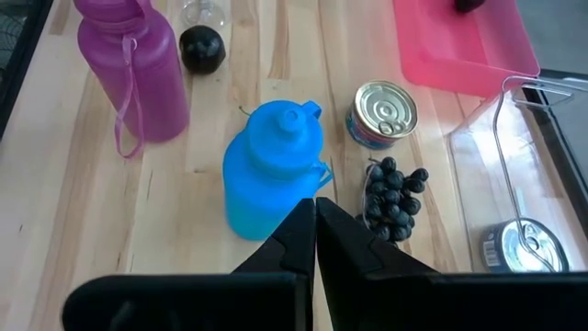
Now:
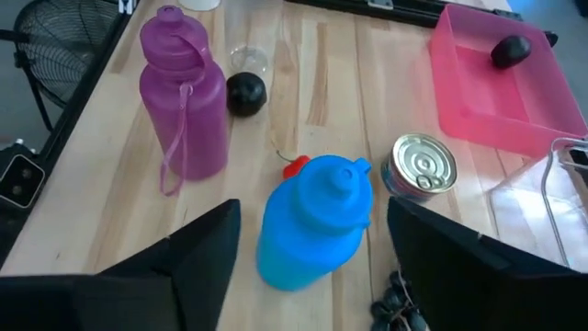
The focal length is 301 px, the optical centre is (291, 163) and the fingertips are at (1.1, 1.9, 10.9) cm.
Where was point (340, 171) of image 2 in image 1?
[285, 113]
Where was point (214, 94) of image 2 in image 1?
[162, 47]
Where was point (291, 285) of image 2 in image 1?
[259, 234]
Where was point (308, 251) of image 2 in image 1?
[266, 197]
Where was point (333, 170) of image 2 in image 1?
[280, 113]
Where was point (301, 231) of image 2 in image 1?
[257, 177]
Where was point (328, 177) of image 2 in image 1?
[276, 121]
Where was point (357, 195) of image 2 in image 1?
[305, 136]
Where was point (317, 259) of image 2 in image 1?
[274, 203]
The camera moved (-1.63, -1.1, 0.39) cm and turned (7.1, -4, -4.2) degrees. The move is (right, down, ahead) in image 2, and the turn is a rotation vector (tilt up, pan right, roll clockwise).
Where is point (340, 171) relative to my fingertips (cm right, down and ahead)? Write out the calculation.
Same point in image 1: (285, 113)
Lens distortion: small
Without the rotation = (285, 113) rotated by (-7.1, 4, 4.2) degrees = (308, 151)
Shift in x = 308 - 340 = -32 px
Pixels from centre = 308 - 291 = 17 px
Depth = (focal length × move right - pixels from centre × move ahead) / shift = (301 × (-1.63) - 17 × 0.39) / (-32) = (-490.63 - 6.63) / (-32) = -497.26 / (-32) = 15.5 cm
Right of the camera = (x - centre x) × depth / focal length = (340 - 291) × 15.5 / 301 = 2.5 cm
Down from the camera = (y - centre y) × depth / focal length = (171 - 163) × 15.5 / 301 = 0.4 cm
Offset = (right, down, depth) - fingertips = (2.5, 0.4, 15.5) - (1.1, 1.9, 10.9) = (1.4, -1.5, 4.6) cm
Between the fingers? no
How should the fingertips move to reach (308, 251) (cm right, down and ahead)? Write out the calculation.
Same point in image 1: (266, 197)
Lens distortion: small
Without the rotation = (266, 197) rotated by (-7.1, 4, 4.2) degrees = (283, 234)
Shift in x = 283 - 308 = -25 px
Pixels from centre = 283 - 291 = -8 px
Depth = (focal length × move right - pixels from centre × move ahead) / shift = (301 × (-1.63) - (-8) × 0.39) / (-25) = (-490.63 - (-3.12)) / (-25) = -487.51 / (-25) = 19.5 cm
Right of the camera = (x - centre x) × depth / focal length = (308 - 291) × 19.5 / 301 = 1.1 cm
Down from the camera = (y - centre y) × depth / focal length = (251 - 163) × 19.5 / 301 = 5.7 cm
Offset = (right, down, depth) - fingertips = (1.1, 5.7, 19.5) - (1.1, 1.9, 10.9) = (0.0, 3.8, 8.6) cm
Between the fingers? no
